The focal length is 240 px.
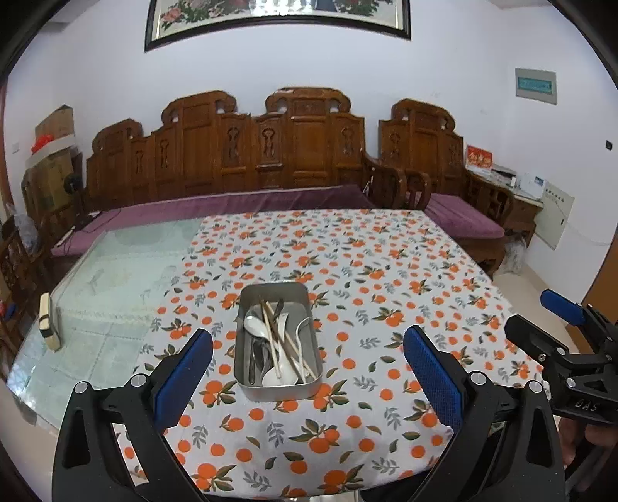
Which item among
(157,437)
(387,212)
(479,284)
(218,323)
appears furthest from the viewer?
(387,212)

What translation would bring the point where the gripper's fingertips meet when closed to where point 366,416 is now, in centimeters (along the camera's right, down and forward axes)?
(8.3, 18.5, 15.0)

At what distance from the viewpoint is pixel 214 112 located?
1.171 m

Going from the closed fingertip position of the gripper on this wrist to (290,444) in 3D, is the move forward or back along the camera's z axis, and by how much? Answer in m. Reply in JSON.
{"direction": "forward", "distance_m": 0.117}

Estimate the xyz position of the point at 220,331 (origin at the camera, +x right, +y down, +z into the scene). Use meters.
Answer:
(-0.162, 0.127, 0.405)

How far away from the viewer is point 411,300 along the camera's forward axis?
1.566 feet

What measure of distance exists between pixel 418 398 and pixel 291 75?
1614mm

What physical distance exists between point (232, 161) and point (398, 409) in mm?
1449

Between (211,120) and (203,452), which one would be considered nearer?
(203,452)

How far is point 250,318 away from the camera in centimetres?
40.3

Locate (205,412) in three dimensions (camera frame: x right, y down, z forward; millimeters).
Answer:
(-151, 220, 274)

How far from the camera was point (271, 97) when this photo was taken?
3.830 ft

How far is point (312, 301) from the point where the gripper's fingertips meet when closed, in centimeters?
34.8

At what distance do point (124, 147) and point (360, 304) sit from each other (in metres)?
1.804

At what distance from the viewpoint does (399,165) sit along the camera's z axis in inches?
55.30

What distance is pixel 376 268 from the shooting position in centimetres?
56.6

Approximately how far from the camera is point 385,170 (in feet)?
3.357

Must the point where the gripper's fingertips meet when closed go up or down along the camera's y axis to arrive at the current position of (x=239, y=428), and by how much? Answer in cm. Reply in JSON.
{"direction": "down", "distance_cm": 19.6}

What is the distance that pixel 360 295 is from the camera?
0.492 m

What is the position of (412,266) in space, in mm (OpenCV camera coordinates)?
(270, 10, 574)

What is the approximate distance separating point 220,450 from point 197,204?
125.0cm

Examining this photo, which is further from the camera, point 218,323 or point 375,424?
point 218,323

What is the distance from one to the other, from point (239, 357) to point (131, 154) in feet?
5.495

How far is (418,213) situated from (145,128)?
175.3cm

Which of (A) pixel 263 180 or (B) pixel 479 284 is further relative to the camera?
(A) pixel 263 180

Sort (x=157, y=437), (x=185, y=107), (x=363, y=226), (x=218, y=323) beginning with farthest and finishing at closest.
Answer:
1. (x=185, y=107)
2. (x=363, y=226)
3. (x=218, y=323)
4. (x=157, y=437)

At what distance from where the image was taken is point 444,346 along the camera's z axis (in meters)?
0.372
